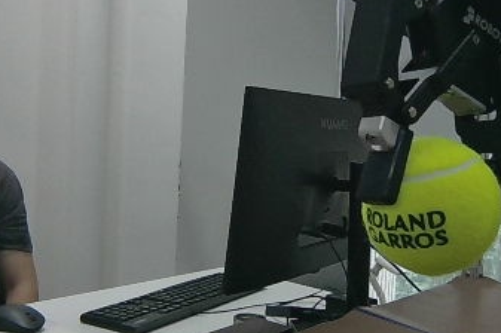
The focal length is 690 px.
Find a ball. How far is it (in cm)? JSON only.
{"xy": [439, 228], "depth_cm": 33.7}
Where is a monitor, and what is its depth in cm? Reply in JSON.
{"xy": [293, 219], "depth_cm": 117.7}
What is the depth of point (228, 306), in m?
1.44
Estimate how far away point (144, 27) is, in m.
2.50
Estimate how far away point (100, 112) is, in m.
2.60
